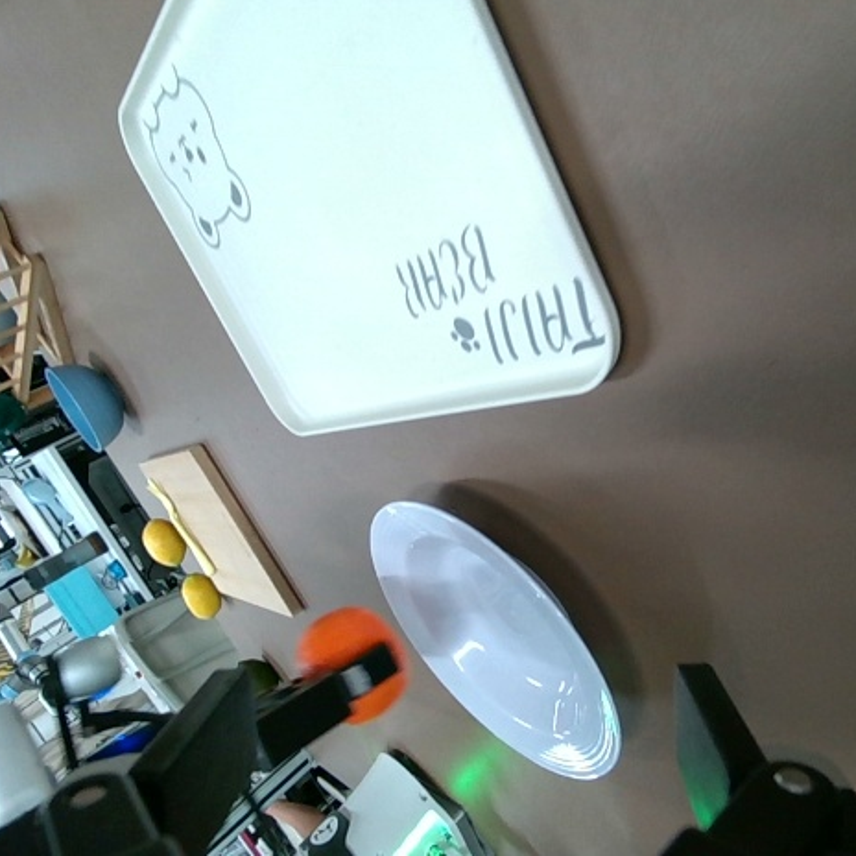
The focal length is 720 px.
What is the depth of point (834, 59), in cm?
19.6
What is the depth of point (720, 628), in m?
0.35
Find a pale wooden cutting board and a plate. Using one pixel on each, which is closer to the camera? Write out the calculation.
Pale wooden cutting board: at (248, 574), depth ≈ 93.5 cm
Plate: at (486, 626), depth ≈ 51.7 cm
Comparison: 51.7 < 93.5
Answer: plate
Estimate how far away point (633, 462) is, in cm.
33.5
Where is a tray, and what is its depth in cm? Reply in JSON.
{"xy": [334, 141], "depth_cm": 36.5}
